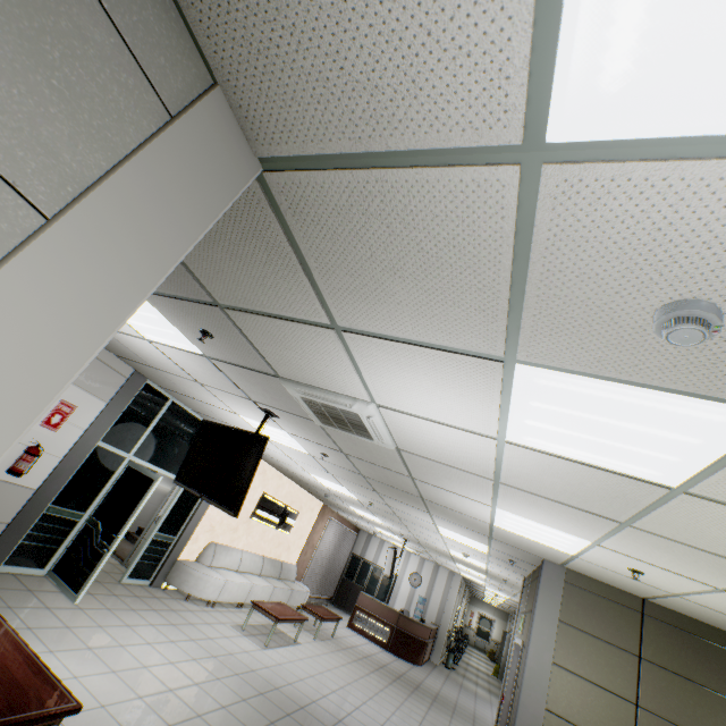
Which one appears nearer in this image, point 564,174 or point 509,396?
point 564,174

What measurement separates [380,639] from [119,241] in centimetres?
1505

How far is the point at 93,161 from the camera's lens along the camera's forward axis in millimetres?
952

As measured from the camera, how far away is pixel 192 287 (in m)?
2.56

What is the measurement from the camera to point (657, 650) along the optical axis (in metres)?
4.57

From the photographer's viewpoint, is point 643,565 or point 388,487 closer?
point 643,565

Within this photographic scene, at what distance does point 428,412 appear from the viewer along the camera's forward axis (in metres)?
2.68

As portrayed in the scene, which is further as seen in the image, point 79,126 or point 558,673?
point 558,673

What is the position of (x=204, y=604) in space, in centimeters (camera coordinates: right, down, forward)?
(-350, 533, 803)

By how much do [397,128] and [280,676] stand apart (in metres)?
8.16

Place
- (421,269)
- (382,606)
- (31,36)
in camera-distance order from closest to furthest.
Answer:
(31,36)
(421,269)
(382,606)

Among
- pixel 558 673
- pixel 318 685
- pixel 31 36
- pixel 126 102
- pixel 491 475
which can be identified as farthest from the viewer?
pixel 318 685

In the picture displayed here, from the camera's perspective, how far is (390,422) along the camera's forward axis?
3.20 metres

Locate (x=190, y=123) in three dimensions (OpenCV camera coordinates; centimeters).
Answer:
(-54, -74, 113)

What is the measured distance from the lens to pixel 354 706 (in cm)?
655

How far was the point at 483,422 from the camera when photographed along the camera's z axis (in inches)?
96.3

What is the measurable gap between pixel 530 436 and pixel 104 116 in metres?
2.50

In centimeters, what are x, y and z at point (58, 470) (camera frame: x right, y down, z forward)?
(-466, 164, 556)

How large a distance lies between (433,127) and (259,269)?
1261 mm

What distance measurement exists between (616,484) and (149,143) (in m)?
3.03

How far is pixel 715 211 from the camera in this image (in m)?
0.92

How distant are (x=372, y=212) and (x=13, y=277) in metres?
1.06

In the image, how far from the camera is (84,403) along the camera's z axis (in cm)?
571
